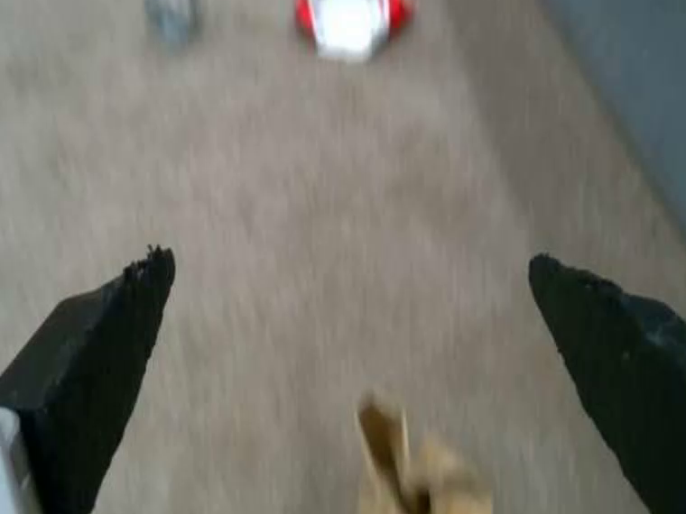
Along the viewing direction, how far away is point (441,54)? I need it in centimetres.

51.7 centimetres

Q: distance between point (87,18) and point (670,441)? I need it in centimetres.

65.9 centimetres

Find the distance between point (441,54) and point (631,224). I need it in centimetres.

24.0 centimetres

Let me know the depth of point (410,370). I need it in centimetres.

31.3 centimetres

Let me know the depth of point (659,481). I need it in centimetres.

8.5 centimetres

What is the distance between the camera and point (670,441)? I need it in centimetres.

8.2 centimetres

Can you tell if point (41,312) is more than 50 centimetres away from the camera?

No

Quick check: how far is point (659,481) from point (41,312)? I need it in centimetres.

38.0 centimetres

